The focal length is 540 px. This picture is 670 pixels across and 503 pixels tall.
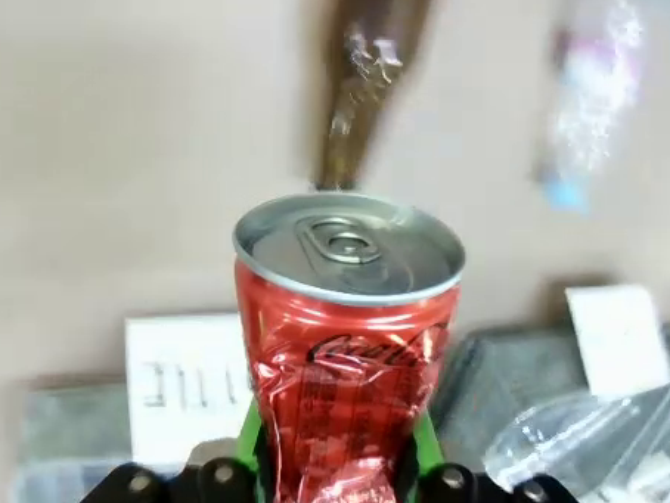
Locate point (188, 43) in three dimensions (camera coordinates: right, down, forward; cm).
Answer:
(-7.4, -11.0, 25.8)

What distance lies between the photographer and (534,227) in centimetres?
48.8

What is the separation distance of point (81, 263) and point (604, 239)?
0.515 metres

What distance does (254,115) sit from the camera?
293 millimetres

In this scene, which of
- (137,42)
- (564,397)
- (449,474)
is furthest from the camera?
(564,397)

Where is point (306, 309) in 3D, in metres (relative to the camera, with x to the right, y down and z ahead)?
(-0.006, 0.011, 0.104)

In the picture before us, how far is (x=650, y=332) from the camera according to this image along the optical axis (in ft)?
1.656

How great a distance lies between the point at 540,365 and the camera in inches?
17.83

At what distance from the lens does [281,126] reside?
305 millimetres

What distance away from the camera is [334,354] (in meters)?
0.108

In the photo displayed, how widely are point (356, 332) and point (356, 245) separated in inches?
0.86

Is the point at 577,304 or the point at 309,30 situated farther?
the point at 577,304

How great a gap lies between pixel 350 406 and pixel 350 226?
41 millimetres

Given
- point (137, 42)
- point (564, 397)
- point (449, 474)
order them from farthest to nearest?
point (564, 397), point (137, 42), point (449, 474)

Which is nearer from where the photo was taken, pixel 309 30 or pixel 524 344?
pixel 309 30

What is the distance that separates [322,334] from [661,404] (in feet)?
2.111

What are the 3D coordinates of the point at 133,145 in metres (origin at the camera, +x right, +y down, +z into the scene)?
(-0.105, -0.057, 0.265)

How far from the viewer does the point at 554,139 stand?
45.0 cm

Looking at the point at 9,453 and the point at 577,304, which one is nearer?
the point at 9,453

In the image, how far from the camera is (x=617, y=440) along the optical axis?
2.023 ft

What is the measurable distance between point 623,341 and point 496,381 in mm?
151

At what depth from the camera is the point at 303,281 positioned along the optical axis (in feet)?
0.342

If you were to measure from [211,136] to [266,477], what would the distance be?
0.209 meters
